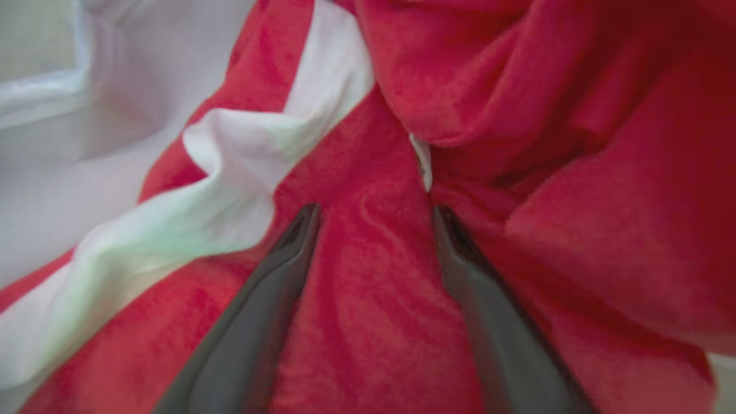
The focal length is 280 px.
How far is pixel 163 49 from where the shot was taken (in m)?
0.085

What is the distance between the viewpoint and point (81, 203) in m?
0.084

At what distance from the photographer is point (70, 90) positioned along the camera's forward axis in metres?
0.070

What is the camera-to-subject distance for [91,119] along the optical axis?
7.7cm

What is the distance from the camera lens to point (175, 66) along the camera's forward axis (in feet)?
0.298

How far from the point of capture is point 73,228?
0.083 meters

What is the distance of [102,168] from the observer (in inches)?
3.40

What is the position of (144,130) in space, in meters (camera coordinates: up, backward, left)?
(0.022, -0.091, 0.076)

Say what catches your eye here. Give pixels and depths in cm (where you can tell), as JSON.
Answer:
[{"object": "red garment", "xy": [368, 299]}, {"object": "white liner", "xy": [69, 144], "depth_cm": 7.6}]

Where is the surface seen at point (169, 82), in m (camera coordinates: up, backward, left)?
(0.038, -0.091, 0.067)

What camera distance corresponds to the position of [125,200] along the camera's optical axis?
0.094 metres
